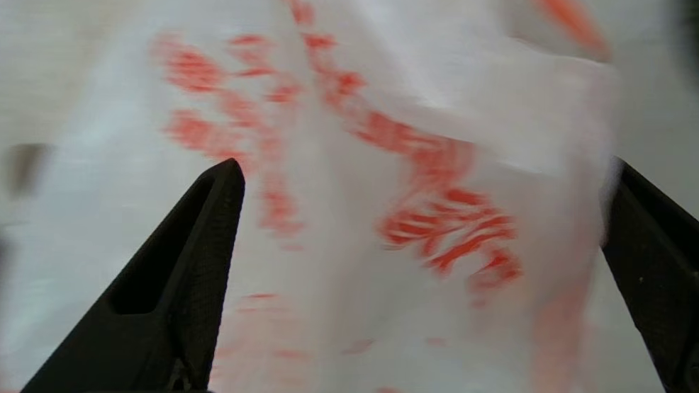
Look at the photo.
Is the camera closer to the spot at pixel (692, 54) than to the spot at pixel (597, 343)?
Yes
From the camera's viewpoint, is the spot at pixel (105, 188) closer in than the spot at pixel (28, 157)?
Yes
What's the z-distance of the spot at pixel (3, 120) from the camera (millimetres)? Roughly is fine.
Approximately 382 millimetres
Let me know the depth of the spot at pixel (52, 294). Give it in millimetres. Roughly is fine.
Approximately 314 millimetres
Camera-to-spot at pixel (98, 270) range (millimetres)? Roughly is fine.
Approximately 309 millimetres
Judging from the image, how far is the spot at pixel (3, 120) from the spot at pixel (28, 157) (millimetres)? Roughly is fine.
Approximately 34 millimetres
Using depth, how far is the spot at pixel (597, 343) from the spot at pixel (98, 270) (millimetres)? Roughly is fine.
Approximately 341 millimetres
